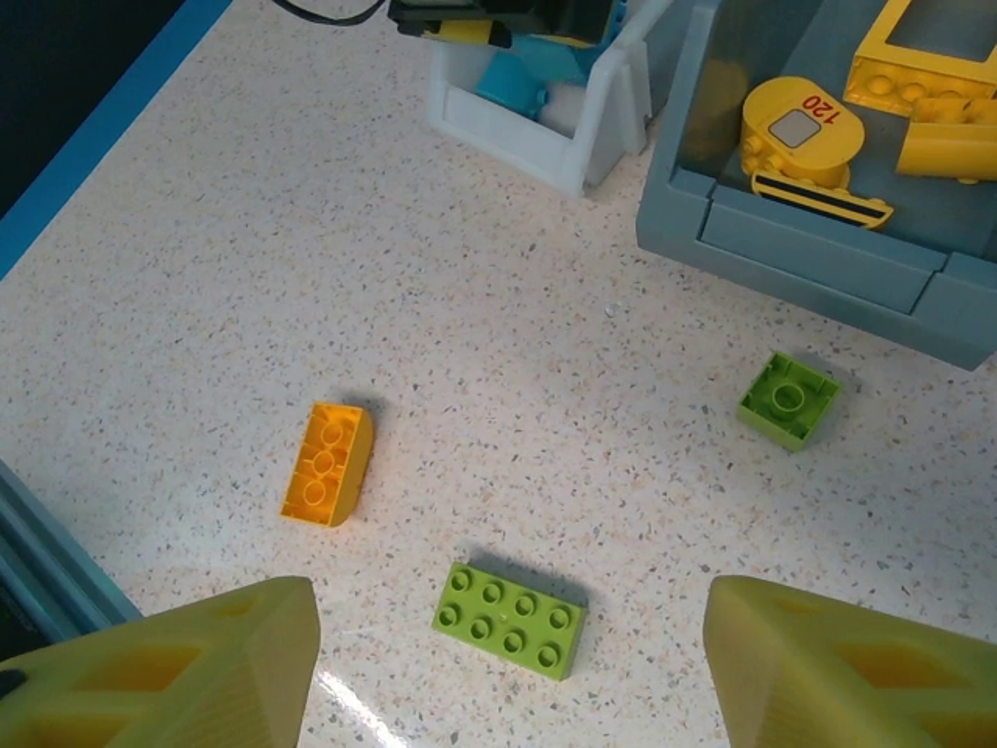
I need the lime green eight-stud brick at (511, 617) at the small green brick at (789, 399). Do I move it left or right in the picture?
right
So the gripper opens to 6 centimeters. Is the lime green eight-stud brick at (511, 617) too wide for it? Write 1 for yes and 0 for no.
0
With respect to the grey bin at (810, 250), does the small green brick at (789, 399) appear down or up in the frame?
down
